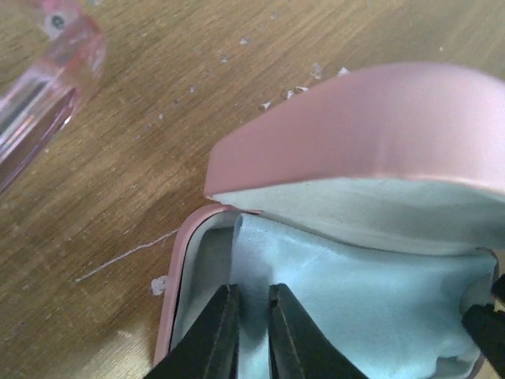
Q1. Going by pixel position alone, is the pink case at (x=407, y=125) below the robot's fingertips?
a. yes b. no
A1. b. no

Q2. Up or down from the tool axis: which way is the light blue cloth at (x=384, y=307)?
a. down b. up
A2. a. down

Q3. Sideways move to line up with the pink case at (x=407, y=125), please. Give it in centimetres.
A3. 1.5 centimeters to the right

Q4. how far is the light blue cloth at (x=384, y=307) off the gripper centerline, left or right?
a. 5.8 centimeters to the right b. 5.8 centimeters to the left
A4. a. 5.8 centimeters to the right

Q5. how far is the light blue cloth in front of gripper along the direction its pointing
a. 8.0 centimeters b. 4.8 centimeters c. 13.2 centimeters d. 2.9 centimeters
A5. d. 2.9 centimeters

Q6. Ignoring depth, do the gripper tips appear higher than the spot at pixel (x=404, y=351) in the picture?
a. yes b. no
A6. a. yes

